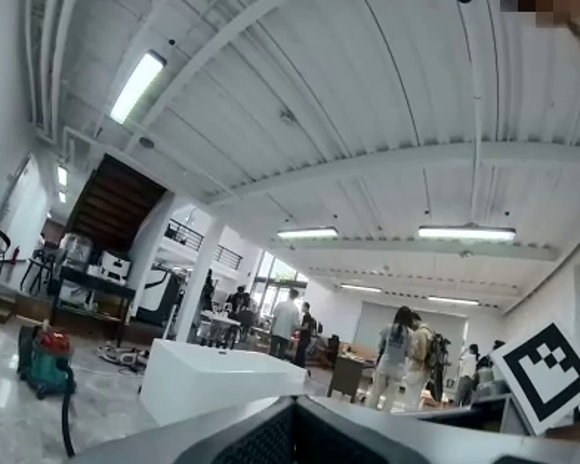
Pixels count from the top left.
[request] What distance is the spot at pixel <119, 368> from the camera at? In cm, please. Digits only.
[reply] 176.4
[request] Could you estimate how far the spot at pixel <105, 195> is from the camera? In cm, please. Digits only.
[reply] 370.6
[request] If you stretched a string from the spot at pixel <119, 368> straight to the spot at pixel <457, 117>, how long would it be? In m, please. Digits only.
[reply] 4.087
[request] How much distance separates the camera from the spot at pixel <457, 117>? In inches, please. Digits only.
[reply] 64.8
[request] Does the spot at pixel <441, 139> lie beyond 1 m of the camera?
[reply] Yes
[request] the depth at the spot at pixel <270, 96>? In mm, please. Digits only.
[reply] 2106
